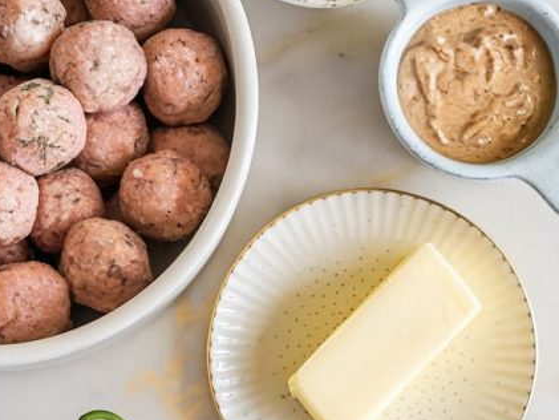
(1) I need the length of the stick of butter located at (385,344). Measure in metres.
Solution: Around 0.10 metres, longest side.
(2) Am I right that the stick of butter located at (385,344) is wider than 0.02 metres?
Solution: yes
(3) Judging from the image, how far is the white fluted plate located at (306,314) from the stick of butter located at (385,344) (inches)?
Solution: I get 2 inches.
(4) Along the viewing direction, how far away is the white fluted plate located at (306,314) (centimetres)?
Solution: I'd say 87 centimetres.
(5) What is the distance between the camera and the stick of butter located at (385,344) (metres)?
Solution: Roughly 0.83 metres from the viewpoint.
